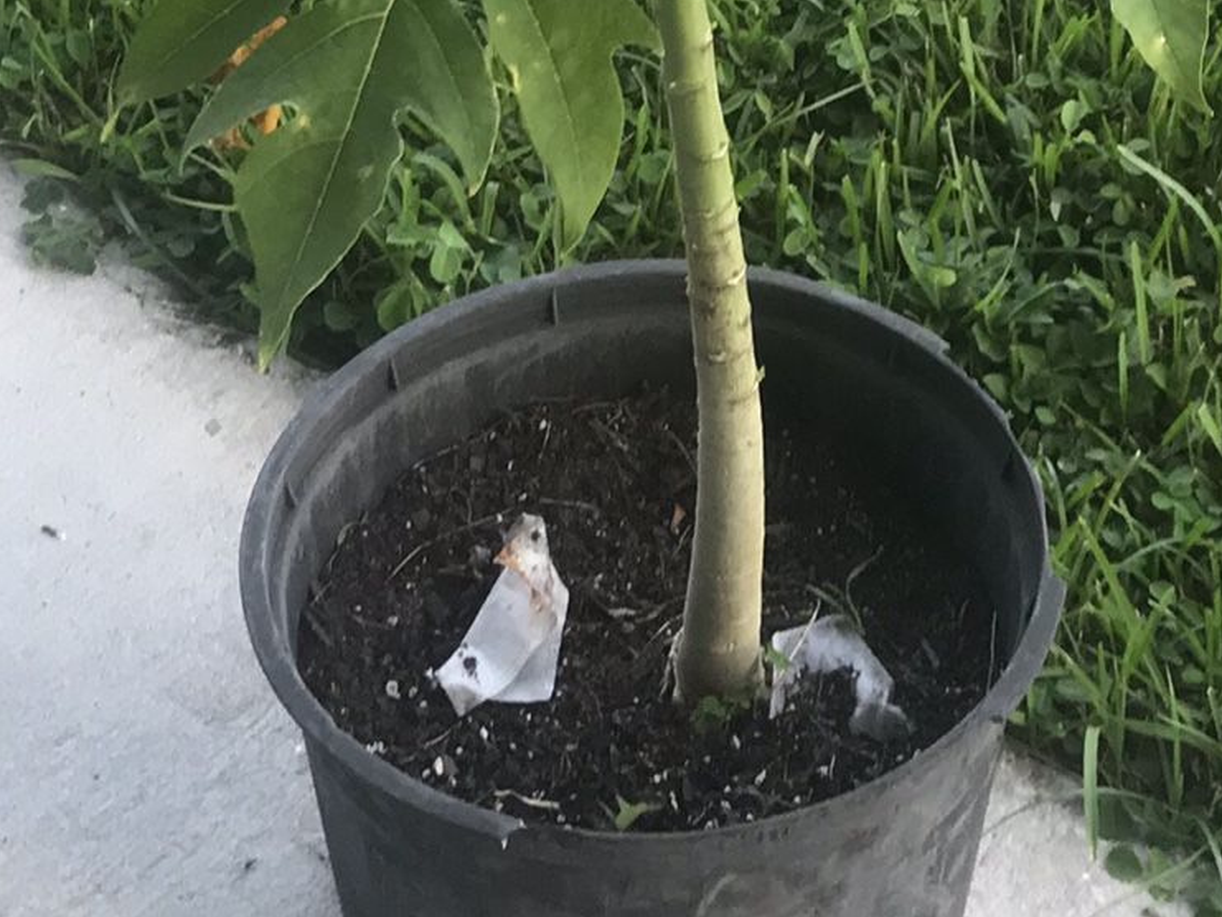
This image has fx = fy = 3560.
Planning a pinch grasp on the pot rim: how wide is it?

0.28 m

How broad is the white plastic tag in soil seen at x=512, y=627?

0.03 m

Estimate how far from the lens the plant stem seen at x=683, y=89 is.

1.22 m

